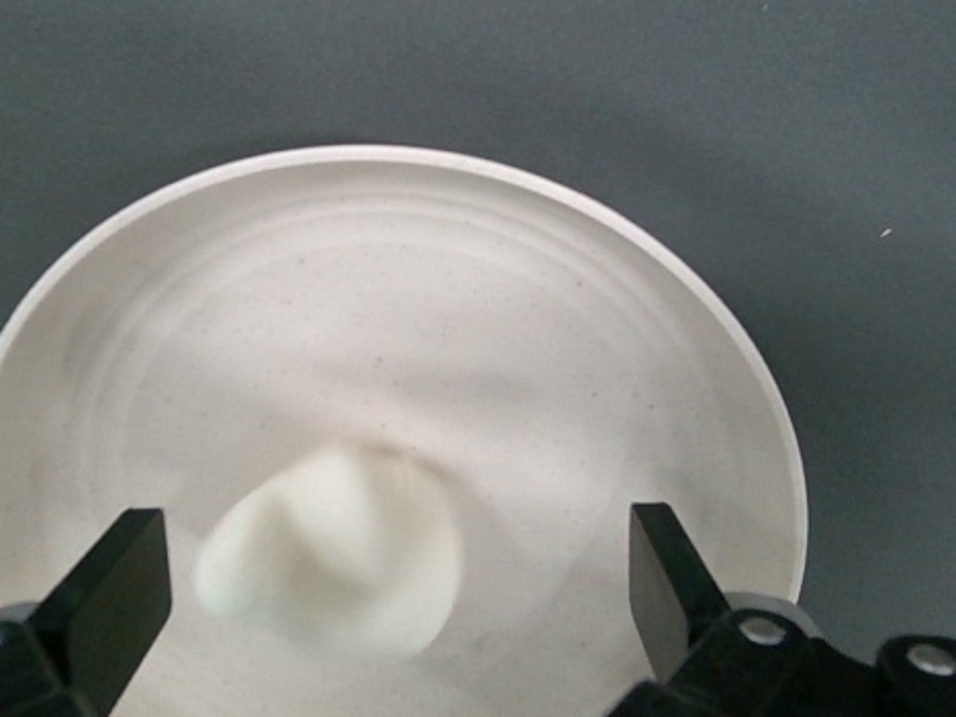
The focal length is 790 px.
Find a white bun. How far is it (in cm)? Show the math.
Pixel: (336, 556)
Opposite edges: (222, 518), (460, 577)
Apparent span = √((460 - 222)² + (577 - 518)²) = 245 px
Actual span ≈ 6.6 cm
Distance from the camera = focal length × actual span / apparent span = 790 × 6.6 / 245 = 21.3 cm
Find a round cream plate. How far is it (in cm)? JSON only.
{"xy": [405, 180], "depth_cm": 17.5}
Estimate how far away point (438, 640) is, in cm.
22.2
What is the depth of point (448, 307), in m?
0.193
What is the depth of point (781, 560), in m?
0.187
